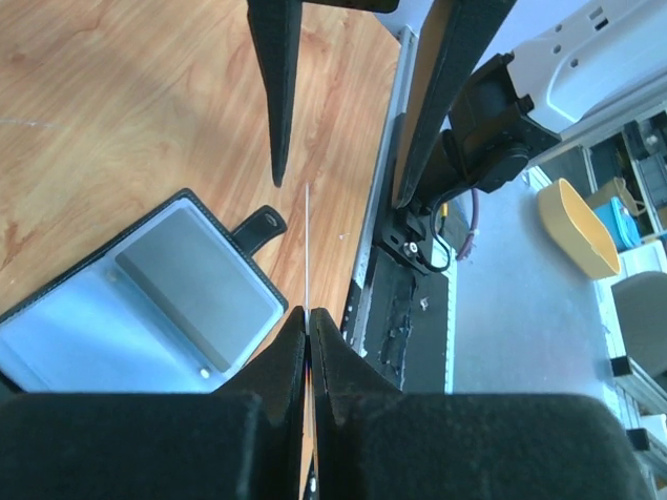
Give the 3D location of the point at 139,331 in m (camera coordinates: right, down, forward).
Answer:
(-0.100, 0.042, 0.227)

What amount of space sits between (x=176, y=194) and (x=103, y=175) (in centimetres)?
4.4

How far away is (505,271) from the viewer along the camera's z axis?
566 millimetres

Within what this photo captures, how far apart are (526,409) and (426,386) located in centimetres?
36.2

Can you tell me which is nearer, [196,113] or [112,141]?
[112,141]

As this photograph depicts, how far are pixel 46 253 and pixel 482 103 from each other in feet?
1.086

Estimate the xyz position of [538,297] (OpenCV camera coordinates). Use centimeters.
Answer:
(26.7, 6.3, 60.2)

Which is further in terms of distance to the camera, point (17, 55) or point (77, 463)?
point (17, 55)

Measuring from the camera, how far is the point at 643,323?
1.305 meters

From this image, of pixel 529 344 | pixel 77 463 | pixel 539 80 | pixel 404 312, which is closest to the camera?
pixel 77 463

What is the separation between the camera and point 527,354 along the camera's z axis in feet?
1.715

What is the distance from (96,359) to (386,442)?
213mm

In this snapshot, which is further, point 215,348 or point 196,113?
point 196,113

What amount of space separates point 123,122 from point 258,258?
0.122 metres

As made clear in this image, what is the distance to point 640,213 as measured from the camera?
3.963 m

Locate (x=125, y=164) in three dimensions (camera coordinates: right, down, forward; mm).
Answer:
(-125, -51, 267)

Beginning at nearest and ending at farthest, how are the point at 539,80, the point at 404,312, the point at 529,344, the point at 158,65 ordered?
the point at 158,65 < the point at 539,80 < the point at 404,312 < the point at 529,344

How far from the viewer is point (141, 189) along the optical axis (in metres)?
0.268

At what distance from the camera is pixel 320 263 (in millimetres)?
351

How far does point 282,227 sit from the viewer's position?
277 mm

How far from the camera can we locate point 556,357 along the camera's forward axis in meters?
0.572

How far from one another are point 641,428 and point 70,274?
77.1 centimetres

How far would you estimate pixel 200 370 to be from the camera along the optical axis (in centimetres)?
24.1
